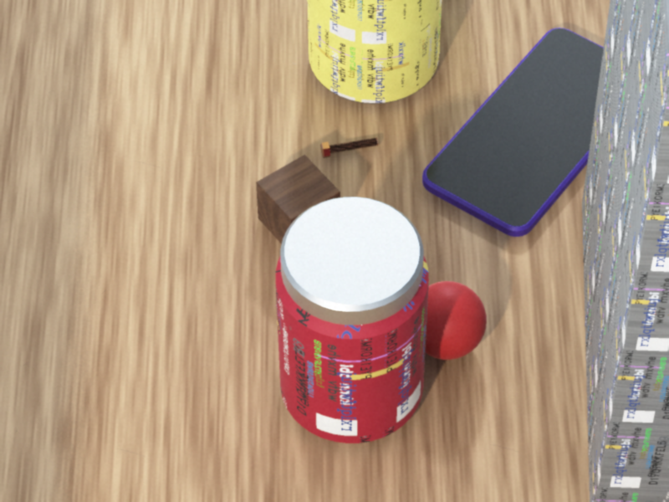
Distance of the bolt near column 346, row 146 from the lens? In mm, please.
1177 millimeters.
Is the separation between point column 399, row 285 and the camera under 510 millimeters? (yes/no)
No.
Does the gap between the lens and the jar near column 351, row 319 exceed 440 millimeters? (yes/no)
Yes.
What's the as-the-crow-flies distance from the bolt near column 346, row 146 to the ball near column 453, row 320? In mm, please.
152 millimeters.
